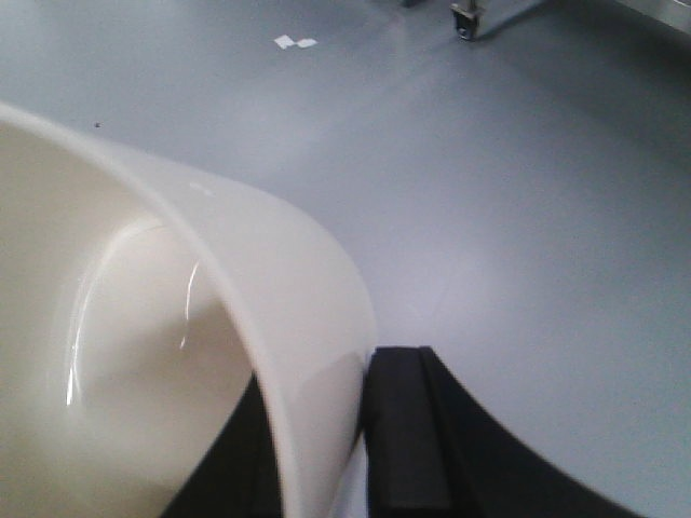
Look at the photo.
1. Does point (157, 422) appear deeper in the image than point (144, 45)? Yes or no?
no
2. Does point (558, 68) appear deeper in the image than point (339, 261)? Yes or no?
yes
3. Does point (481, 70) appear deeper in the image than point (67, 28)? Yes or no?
no
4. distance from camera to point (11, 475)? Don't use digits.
fifteen centimetres
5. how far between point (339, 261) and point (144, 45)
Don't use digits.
two hundred eighteen centimetres
